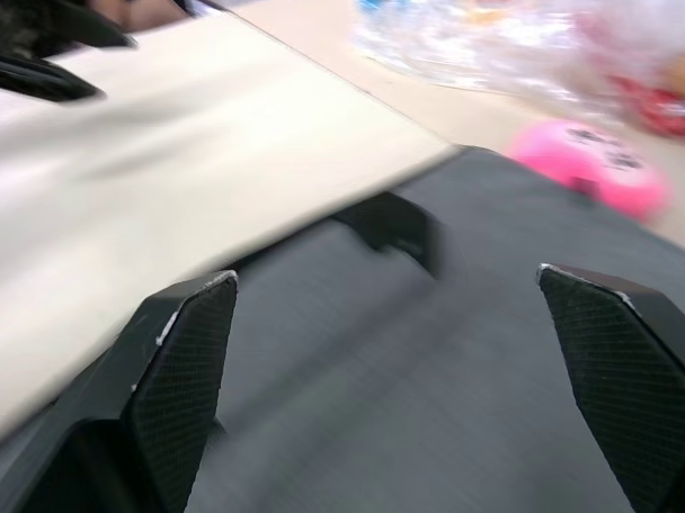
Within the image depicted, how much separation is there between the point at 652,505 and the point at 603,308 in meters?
0.03

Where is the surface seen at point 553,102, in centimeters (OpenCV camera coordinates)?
(19.0, -13.8, 39.4)

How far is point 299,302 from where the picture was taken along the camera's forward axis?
21.7 cm

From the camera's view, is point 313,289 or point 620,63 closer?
point 313,289

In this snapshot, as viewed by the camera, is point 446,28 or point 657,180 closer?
point 657,180

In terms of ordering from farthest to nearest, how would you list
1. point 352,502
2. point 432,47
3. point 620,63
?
point 432,47
point 620,63
point 352,502

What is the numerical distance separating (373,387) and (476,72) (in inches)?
14.31

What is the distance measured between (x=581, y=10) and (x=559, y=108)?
7.9 centimetres

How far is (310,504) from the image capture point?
0.504ft

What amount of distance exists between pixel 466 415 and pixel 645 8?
1.265 feet

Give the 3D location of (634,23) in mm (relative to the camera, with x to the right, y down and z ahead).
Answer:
(243, -194, 361)

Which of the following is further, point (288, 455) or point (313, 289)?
point (313, 289)

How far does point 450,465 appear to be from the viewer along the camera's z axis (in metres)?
0.16

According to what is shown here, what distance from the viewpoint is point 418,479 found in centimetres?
15.5

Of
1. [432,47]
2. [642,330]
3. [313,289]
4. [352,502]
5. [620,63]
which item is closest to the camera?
[642,330]

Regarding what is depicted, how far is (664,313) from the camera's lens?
0.221 ft

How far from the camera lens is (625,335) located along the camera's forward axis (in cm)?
7.0

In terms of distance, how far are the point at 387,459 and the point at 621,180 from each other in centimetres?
22.0

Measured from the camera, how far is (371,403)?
179 millimetres

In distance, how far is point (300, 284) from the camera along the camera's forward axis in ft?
0.73

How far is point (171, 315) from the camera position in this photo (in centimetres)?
6.9

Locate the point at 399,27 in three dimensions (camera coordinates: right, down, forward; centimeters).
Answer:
(6.7, -26.9, 51.7)

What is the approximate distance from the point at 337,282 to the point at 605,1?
13.25 inches
